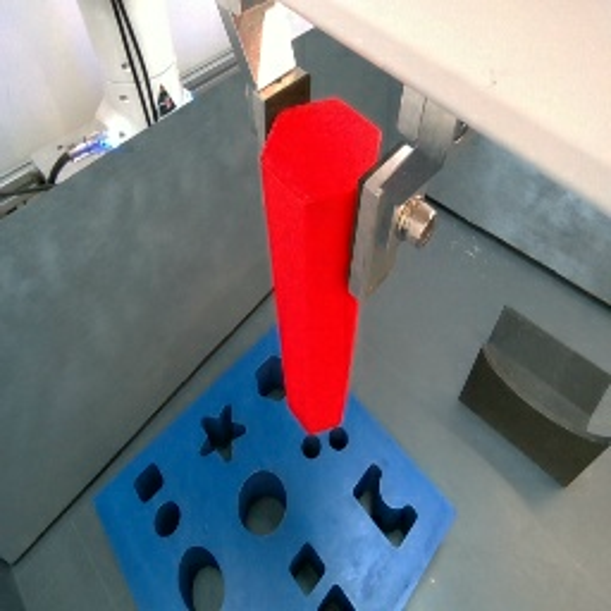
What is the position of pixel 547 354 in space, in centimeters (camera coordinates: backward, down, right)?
(-43.0, 4.0, 29.0)

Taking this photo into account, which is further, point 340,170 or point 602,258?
point 602,258

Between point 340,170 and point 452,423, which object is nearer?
point 340,170

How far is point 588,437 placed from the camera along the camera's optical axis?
0.336 m

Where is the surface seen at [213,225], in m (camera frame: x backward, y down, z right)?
(-0.467, -0.077, -0.106)

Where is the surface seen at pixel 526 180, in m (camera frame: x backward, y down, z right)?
(-0.539, -0.140, 0.332)

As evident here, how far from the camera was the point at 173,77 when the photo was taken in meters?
0.552

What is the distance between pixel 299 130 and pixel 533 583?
1.244ft

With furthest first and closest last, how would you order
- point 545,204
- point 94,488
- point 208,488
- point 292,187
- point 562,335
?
point 545,204 → point 562,335 → point 94,488 → point 208,488 → point 292,187

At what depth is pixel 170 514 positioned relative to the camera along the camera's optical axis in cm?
33.7

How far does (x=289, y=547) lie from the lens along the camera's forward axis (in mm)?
309

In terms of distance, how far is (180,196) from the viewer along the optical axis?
1.457ft

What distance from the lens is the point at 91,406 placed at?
38.5 cm

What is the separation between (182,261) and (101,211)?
0.094m

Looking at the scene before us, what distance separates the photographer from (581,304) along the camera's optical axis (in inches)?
19.69

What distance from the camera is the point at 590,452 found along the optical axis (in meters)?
0.340

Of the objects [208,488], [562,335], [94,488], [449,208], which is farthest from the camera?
[449,208]

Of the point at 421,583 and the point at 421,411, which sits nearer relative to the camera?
the point at 421,583

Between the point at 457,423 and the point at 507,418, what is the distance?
0.166 feet

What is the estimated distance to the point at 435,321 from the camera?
1.609ft

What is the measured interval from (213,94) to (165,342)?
242 mm

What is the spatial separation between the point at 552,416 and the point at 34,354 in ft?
1.640

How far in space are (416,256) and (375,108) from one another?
215 mm
